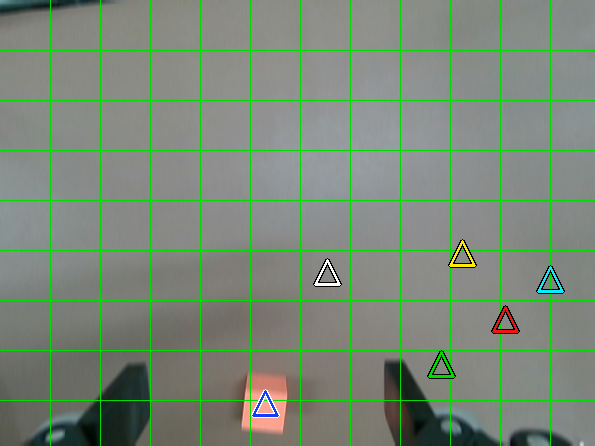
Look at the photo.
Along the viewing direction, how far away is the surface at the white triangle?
25.1 in
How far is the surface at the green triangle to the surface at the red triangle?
5.1 in
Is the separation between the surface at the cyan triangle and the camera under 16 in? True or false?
false
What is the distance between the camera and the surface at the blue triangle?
23.3 in
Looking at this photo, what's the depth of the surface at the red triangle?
25.8 in
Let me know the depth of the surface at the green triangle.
25.8 in
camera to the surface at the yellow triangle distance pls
25.4 in
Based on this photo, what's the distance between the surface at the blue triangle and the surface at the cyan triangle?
19.6 in
